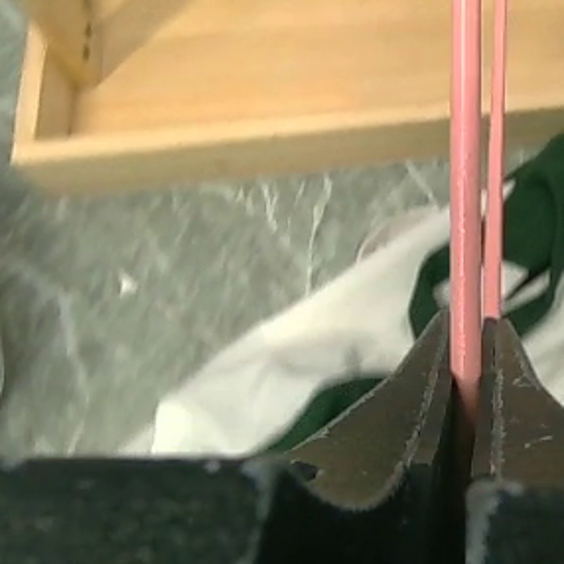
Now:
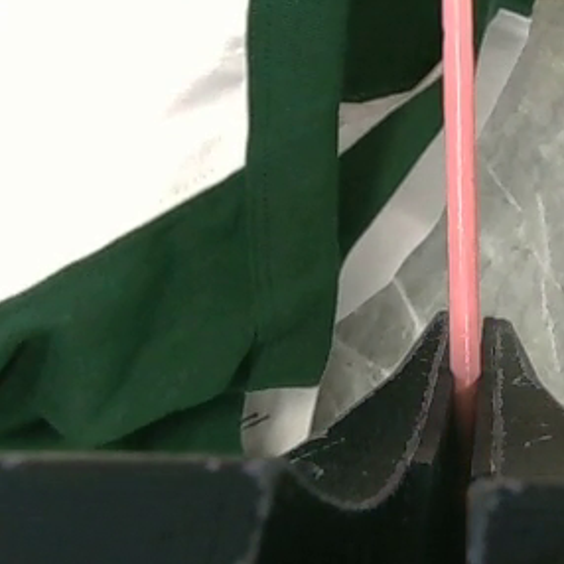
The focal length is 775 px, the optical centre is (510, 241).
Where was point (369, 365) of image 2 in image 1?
hidden
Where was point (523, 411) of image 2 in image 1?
on the gripper
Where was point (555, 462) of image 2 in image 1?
on the gripper
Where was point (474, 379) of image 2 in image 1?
on the gripper
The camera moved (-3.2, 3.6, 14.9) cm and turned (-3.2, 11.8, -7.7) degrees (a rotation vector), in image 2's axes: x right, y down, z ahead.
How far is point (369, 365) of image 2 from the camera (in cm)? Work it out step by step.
Same point in image 1: hidden, so can't triangulate
Depth ≈ 34.7 cm
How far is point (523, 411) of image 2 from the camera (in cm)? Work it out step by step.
Same point in image 1: it moves with the camera, so can't triangulate
Depth ≈ 9.6 cm
